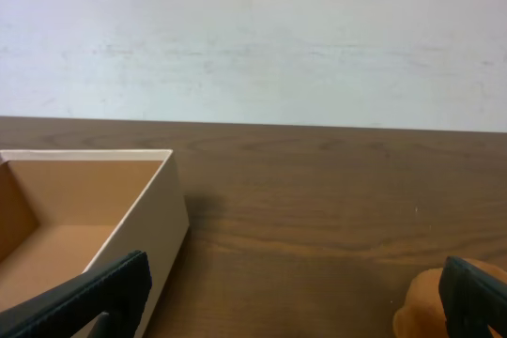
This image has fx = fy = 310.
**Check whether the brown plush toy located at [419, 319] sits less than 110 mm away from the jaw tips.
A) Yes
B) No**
B)

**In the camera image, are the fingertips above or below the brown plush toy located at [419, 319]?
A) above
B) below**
A)

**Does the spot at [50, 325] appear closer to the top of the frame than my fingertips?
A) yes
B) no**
B)

